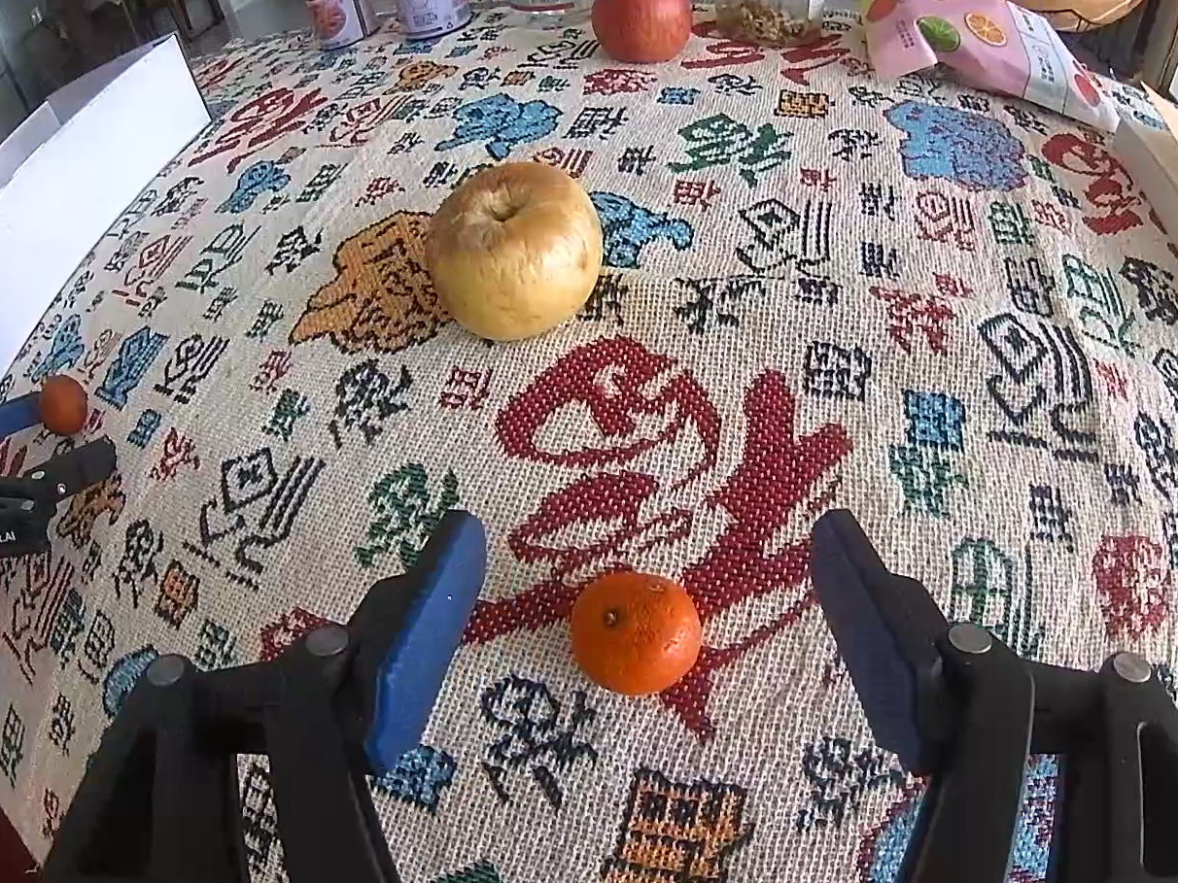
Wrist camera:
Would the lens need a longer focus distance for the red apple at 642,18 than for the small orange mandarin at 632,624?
Yes

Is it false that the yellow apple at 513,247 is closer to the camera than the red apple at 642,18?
No

